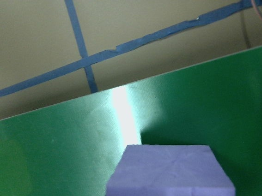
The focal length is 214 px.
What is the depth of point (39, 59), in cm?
26.8
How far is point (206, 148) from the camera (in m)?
0.145
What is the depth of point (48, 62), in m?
0.264
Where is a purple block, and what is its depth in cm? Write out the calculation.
Pixel: (168, 184)
Edge pixels: (107, 183), (232, 183)
Span in the image = 232 - 107 = 125 px
Real span ≈ 6.5 cm
Distance = focal length × real span / span in the image = 214 × 6.5 / 125 = 11.1 cm
